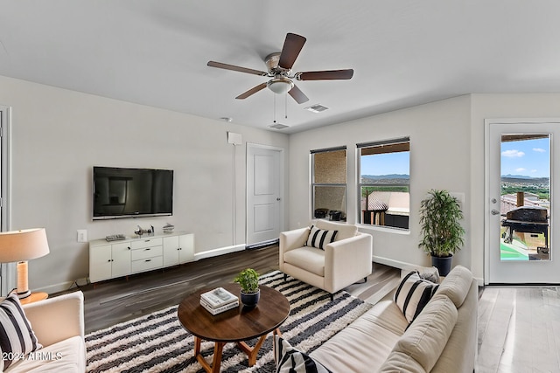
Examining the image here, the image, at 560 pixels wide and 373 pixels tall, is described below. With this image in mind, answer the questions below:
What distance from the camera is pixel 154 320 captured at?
2.39 m

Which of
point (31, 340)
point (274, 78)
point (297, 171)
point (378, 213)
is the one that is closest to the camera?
point (31, 340)

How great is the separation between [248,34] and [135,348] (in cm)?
265

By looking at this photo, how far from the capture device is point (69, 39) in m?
2.07

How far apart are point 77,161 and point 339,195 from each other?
427cm

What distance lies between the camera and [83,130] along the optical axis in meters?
3.32

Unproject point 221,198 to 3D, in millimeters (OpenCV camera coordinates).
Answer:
(-1096, 231, 4719)

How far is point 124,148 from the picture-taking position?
365 cm

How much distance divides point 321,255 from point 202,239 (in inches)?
90.3

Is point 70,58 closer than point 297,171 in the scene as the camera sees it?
Yes

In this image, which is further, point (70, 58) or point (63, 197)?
point (63, 197)

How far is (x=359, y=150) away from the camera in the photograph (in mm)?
4609

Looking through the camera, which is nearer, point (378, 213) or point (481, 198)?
point (481, 198)

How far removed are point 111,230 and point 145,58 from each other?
2.43 meters

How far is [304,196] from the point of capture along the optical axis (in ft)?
18.3

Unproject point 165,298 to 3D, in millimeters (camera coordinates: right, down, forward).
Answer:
(-1311, 1286, 2877)

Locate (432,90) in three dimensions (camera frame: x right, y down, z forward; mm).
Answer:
(1909, -1204, 3133)

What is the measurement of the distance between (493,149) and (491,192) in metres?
0.56

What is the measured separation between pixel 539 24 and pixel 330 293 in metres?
2.93

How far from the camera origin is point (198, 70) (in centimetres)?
263

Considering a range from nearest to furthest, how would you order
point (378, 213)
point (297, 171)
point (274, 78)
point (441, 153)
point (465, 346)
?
point (465, 346)
point (274, 78)
point (441, 153)
point (378, 213)
point (297, 171)

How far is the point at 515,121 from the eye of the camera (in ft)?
10.5

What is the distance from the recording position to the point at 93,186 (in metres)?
3.33
